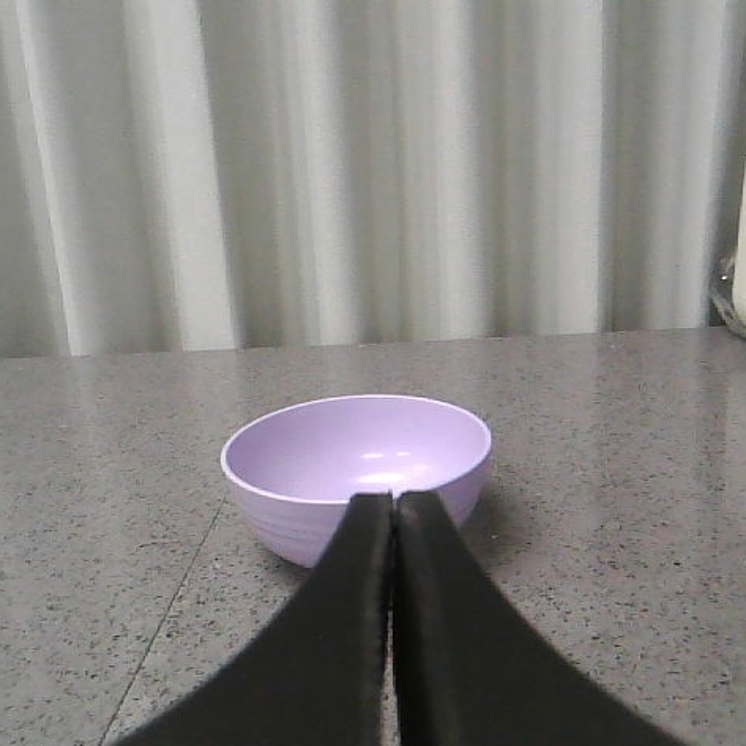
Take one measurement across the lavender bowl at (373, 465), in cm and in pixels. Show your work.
Physical size ≈ 12.6 cm
Endpoints: (237, 503), (489, 433)
Size in pixels = √((489 - 237)² + (503 - 433)²) = 262 px
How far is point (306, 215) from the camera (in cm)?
76.5
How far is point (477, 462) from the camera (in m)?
0.35
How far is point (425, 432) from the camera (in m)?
0.43
